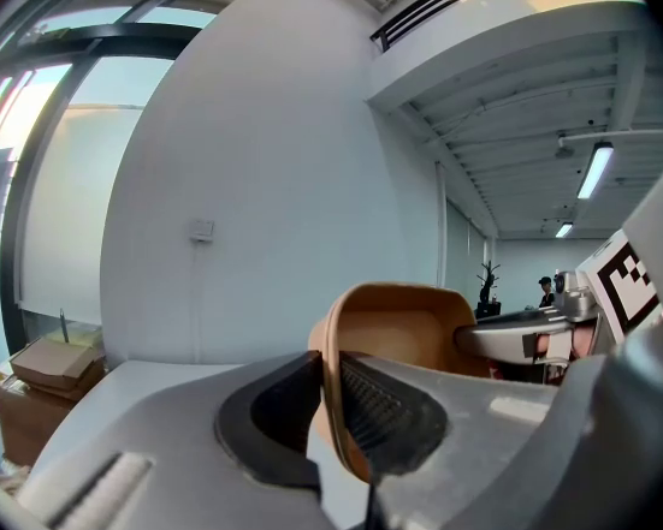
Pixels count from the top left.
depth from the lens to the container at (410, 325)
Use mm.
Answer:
about 161 millimetres
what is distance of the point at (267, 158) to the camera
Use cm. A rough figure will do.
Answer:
about 67 centimetres
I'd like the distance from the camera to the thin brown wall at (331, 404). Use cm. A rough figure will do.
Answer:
about 9 centimetres
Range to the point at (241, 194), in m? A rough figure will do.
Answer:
about 0.62 metres
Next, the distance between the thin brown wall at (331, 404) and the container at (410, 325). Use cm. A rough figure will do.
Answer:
about 11 centimetres
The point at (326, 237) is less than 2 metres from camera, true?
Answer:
yep
